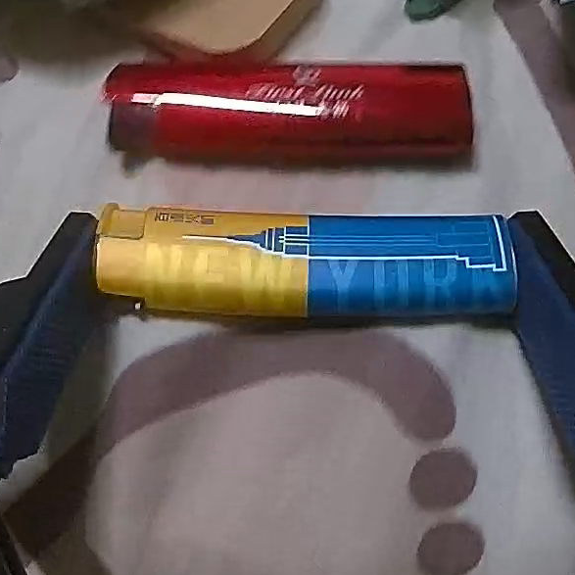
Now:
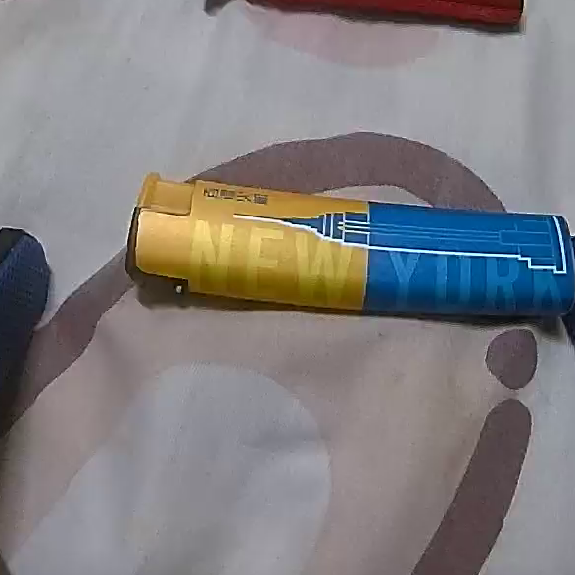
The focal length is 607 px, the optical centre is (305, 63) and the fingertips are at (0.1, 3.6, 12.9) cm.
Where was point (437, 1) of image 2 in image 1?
[374, 143]
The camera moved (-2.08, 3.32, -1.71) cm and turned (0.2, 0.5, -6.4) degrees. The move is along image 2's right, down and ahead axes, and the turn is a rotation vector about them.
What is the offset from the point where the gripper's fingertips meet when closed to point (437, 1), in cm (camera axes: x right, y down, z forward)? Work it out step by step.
Same point in image 1: (374, 143)
Lens distortion: small
Without the rotation = (374, 143) rotated by (-0.2, -0.5, 6.4) degrees = (359, 152)
Disparity in y = 152 - 1 = 151 px
Pixels from centre = 152 - 63 = 89 px
Depth = (focal length * move down - pixels from centre * move ahead) / disparity = (607 * 3.32 - 89 * (-1.71)) / 151 = (2015.24 - (-152.19)) / 151 = 2167.43 / 151 = 14.4 cm
Right of the camera = (x - centre x) * depth / focal length = (437 - 305) * 14.4 / 607 = 3.1 cm
Down from the camera = (y - centre y) * depth / focal length = (1 - 63) * 14.4 / 607 = -1.5 cm
Offset = (right, down, depth) - fingertips = (3.1, -1.5, 14.4) - (0.1, 3.6, 12.9) = (3.0, -5.1, 1.5) cm
Would the fingertips close on that exact spot? no
